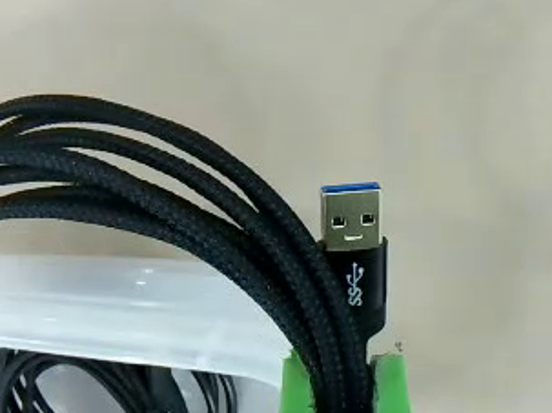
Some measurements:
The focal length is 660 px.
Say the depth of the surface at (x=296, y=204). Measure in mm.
349 mm
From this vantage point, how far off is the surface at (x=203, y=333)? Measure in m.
0.268 m
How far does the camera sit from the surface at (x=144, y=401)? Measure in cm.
33.1 cm
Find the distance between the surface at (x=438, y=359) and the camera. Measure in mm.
369 mm
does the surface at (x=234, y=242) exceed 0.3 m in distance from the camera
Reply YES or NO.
NO
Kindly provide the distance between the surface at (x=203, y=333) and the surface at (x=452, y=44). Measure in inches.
6.9 in
